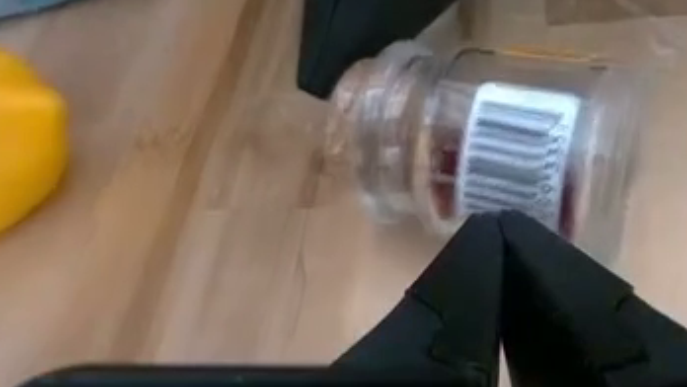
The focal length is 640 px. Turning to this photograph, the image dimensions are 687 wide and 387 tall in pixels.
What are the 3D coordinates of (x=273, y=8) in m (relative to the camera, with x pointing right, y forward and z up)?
(-0.022, 0.200, 0.058)

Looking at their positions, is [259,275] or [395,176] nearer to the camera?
[395,176]

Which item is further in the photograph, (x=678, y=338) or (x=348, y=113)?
(x=348, y=113)

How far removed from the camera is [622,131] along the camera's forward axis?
0.10 metres

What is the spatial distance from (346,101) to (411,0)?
0.119ft

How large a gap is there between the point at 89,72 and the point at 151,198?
0.06m

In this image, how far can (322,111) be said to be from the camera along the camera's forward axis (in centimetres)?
16.8

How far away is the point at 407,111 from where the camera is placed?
112 mm

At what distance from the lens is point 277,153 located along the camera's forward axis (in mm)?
165

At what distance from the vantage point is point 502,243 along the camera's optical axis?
90mm

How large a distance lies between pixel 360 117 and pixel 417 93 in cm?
1.2

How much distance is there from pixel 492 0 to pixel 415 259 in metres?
0.08

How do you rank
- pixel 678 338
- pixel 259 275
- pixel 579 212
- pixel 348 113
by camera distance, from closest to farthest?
pixel 678 338 → pixel 579 212 → pixel 348 113 → pixel 259 275

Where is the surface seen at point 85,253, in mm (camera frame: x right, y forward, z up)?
(-61, 162, -14)

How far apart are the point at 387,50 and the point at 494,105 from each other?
3.2 cm

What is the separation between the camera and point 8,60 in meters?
0.17

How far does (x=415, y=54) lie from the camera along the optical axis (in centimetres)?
12.1

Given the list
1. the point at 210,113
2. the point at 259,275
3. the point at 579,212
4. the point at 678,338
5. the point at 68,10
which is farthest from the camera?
the point at 68,10

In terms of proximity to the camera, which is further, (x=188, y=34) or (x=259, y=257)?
(x=188, y=34)

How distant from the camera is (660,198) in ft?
0.41

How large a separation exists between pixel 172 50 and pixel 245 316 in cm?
9.8

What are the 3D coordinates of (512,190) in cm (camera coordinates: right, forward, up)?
(2.7, 10.0, 0.1)

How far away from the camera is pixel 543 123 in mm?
97
